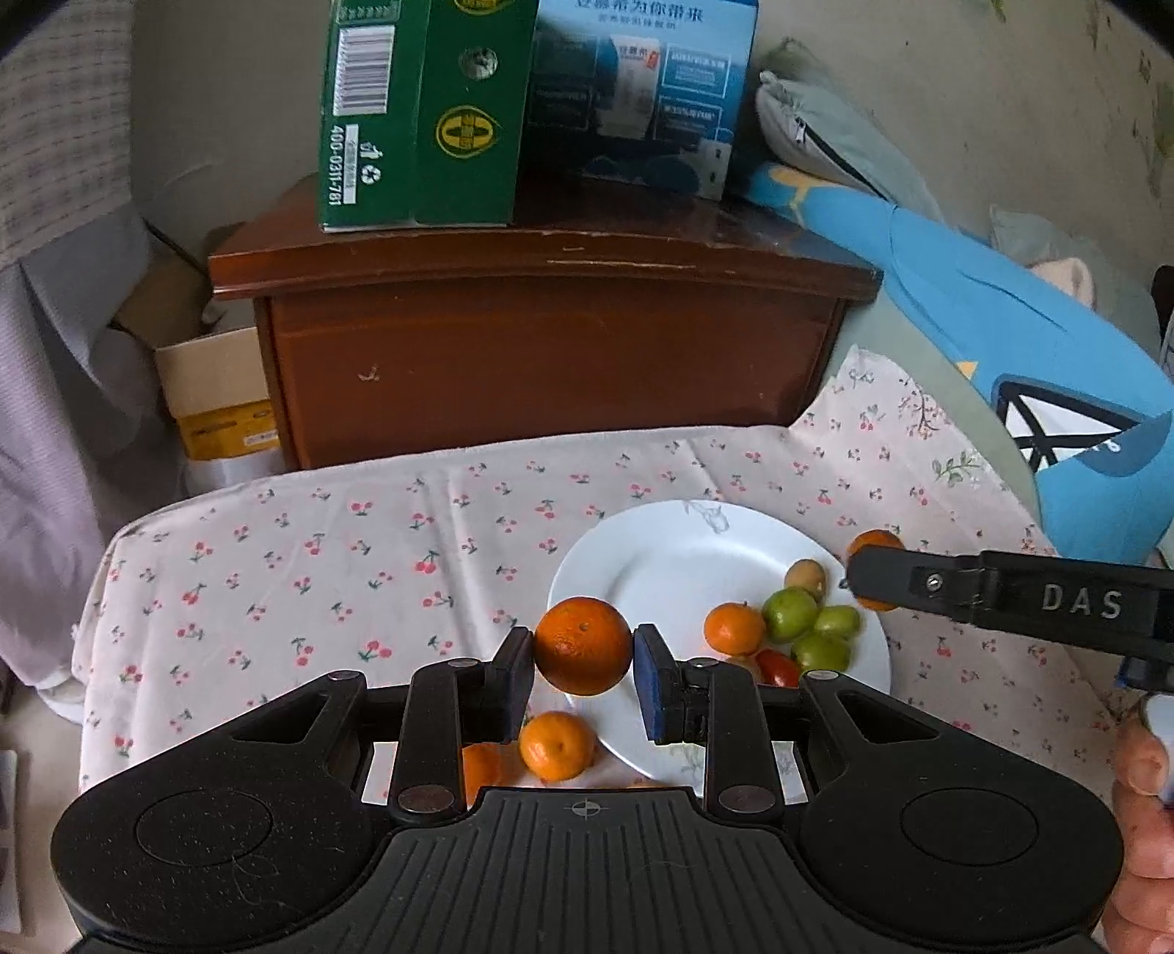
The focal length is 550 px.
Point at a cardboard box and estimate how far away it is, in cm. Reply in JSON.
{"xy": [219, 396], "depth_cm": 40.8}
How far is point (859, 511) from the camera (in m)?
0.402
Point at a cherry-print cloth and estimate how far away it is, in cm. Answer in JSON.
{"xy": [330, 557], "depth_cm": 30.5}
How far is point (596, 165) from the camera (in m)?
0.486
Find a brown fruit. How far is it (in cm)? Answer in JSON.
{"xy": [805, 573], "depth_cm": 30.7}
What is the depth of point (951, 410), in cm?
33.7
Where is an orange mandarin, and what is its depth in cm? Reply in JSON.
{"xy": [582, 635], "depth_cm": 14.5}
